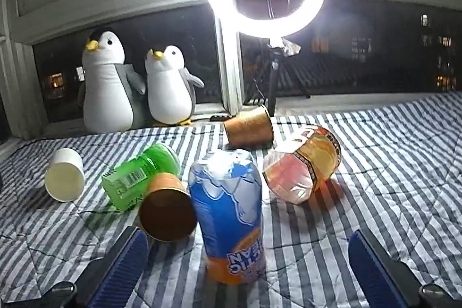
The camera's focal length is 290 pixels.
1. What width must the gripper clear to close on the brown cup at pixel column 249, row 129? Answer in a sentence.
Side to side, the width of the brown cup at pixel column 249, row 129 is about 9.0 cm.
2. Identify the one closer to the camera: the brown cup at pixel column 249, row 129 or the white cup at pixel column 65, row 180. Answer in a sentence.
Between the brown cup at pixel column 249, row 129 and the white cup at pixel column 65, row 180, the one that comes first in depth is the white cup.
